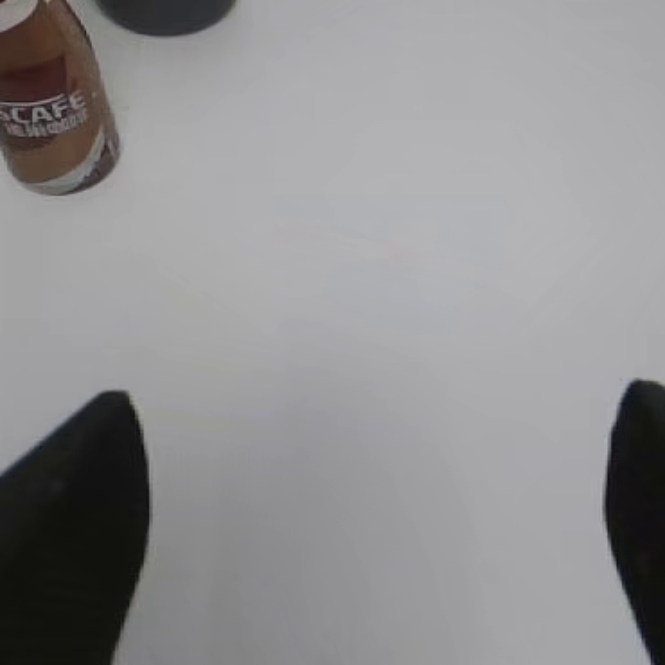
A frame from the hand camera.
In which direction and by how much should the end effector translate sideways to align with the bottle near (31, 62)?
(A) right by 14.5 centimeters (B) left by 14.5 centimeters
B

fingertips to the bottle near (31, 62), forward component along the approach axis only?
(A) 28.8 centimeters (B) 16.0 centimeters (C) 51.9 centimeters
A

